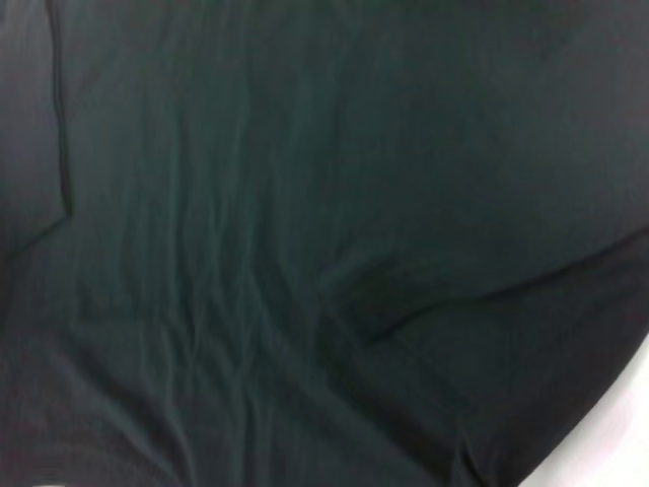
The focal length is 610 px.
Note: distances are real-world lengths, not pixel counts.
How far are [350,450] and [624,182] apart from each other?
134 millimetres

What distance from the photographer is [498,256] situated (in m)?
0.216

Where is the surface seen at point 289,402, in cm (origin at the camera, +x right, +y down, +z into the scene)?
(-1.7, 6.4, 25.1)

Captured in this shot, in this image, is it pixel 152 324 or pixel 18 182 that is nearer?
pixel 152 324

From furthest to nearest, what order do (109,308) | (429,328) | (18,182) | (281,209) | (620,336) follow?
(18,182) → (109,308) → (281,209) → (429,328) → (620,336)

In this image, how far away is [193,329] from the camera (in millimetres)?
291

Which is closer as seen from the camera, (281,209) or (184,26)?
(281,209)

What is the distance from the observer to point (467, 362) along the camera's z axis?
8.43 inches

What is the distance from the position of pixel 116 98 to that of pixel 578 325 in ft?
0.959

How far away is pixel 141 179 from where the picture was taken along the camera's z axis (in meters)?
0.339

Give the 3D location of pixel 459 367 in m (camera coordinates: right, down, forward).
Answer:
(0.045, 0.043, 0.215)

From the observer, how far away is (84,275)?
34.8cm

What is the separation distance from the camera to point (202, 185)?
0.311 metres

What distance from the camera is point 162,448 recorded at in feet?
0.936

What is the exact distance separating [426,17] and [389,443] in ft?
0.558

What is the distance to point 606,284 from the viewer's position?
0.195m

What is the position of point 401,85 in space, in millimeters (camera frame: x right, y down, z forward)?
(29, -66, 255)

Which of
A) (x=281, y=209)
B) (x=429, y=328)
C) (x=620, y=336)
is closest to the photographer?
(x=620, y=336)

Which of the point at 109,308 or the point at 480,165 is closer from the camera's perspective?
the point at 480,165

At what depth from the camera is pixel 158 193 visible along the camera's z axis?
328mm

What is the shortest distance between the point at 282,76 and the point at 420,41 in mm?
73

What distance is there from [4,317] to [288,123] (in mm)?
229

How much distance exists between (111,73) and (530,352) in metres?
0.301
